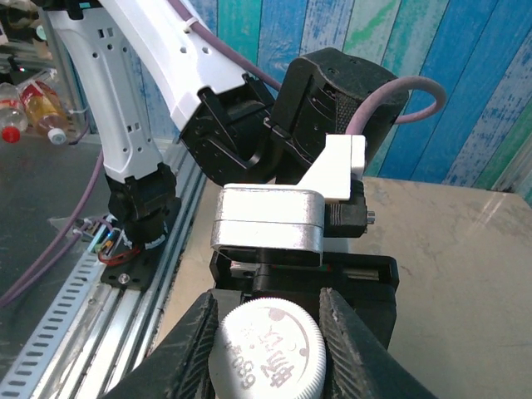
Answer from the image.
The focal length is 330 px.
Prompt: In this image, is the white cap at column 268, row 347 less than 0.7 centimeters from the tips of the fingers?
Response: nope

